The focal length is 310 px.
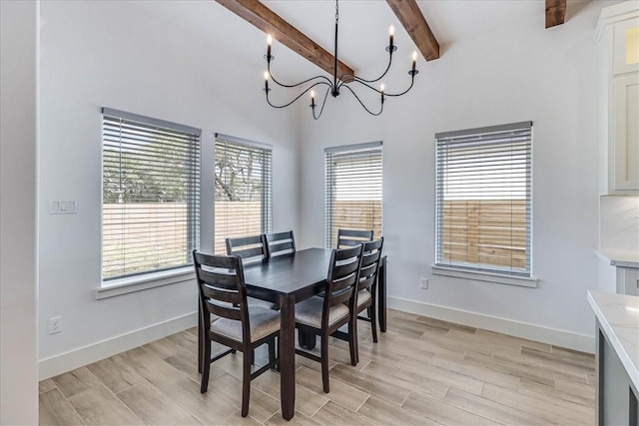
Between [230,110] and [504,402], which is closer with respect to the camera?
[504,402]

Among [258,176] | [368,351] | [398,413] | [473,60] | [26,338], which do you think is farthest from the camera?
[258,176]

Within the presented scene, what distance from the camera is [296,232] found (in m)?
4.49

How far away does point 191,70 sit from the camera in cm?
314

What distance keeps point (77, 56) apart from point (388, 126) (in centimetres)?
300

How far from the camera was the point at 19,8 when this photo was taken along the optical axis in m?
1.17

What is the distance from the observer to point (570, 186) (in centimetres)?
273

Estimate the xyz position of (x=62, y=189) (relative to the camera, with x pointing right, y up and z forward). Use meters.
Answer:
(-1.91, 0.18, 2.30)

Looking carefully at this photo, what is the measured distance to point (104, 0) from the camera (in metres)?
2.52

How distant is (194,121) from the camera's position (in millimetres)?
3174

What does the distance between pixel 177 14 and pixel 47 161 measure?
168 centimetres

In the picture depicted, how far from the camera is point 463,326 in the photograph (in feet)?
10.5

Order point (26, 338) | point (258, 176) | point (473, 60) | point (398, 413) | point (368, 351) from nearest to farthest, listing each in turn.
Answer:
1. point (26, 338)
2. point (398, 413)
3. point (368, 351)
4. point (473, 60)
5. point (258, 176)

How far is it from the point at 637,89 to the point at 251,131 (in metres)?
3.51

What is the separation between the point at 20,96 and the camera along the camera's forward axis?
1187 millimetres

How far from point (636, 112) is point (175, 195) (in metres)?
3.85

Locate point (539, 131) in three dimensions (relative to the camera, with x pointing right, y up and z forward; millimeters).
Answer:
(2025, 753, 2850)

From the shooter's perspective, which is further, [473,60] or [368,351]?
[473,60]

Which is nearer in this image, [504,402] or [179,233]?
[504,402]

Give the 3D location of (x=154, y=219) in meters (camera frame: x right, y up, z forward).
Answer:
(-1.55, -0.07, 2.91)

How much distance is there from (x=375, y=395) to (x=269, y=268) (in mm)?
1186

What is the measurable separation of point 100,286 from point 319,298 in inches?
70.3

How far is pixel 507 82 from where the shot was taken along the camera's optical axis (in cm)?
299
